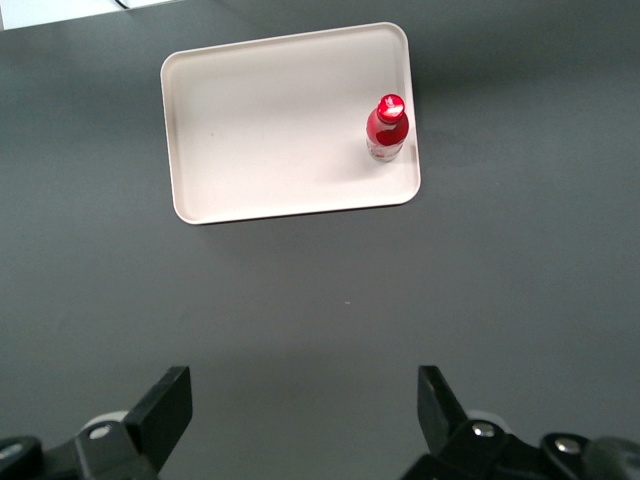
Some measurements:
Q1. Is the bottle @ column 386, row 127 nearer the camera than the spot at pixel column 183, row 328 is? Answer yes or no.
A1. yes

Q2. Which sits in front relative to the camera, the spot at pixel column 428, row 463 or the spot at pixel column 604, row 148?
A2. Comparing how far the spot at pixel column 428, row 463 and the spot at pixel column 604, row 148 are from the camera, the nearer is the spot at pixel column 428, row 463.

Q3. Tell me the distance from the camera to the spot at pixel column 441, row 292.
A3. The z-distance from the camera to the spot at pixel column 441, row 292 is 57.2 centimetres.

Q4. please estimate depth for the spot at pixel column 146, row 376
A4. The spot at pixel column 146, row 376 sits 61.7 centimetres from the camera.

Q5. How much distance separates the camera from the spot at pixel column 498, row 292?
A5. The spot at pixel column 498, row 292 sits 56.4 centimetres from the camera.

Q6. Estimate the camera's range to the spot at pixel column 431, row 292.
A6. In camera coordinates, the spot at pixel column 431, row 292 has a depth of 57.3 centimetres.

